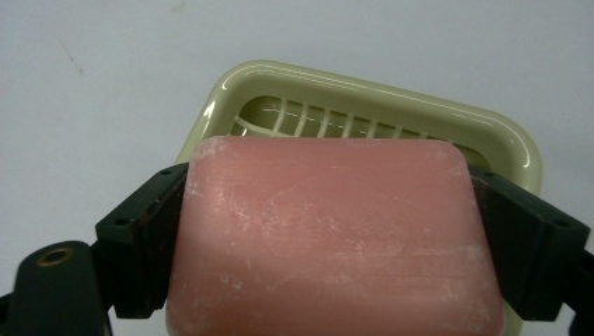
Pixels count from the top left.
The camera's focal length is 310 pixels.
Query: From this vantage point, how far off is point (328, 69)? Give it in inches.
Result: Around 6.3 in.
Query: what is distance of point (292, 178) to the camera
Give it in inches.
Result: Around 2.9 in.
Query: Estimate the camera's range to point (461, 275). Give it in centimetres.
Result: Around 6.3 cm.
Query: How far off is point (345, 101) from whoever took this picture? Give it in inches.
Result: Around 4.7 in.
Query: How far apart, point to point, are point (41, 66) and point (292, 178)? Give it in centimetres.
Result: Around 20.4 cm.
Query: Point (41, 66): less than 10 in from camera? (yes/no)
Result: Yes.
